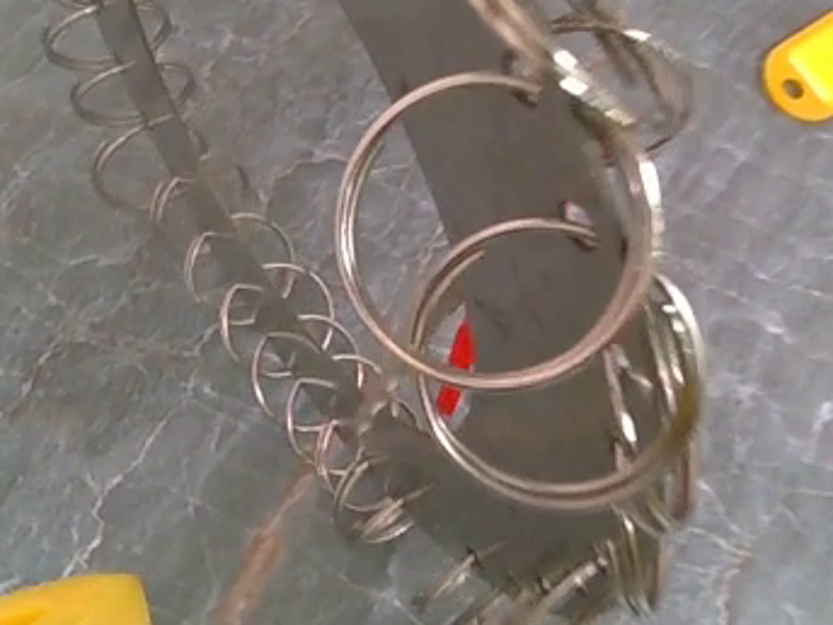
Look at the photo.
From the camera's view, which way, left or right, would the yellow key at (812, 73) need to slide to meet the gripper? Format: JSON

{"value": "left"}

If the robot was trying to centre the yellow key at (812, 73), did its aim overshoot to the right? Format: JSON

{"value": "no"}

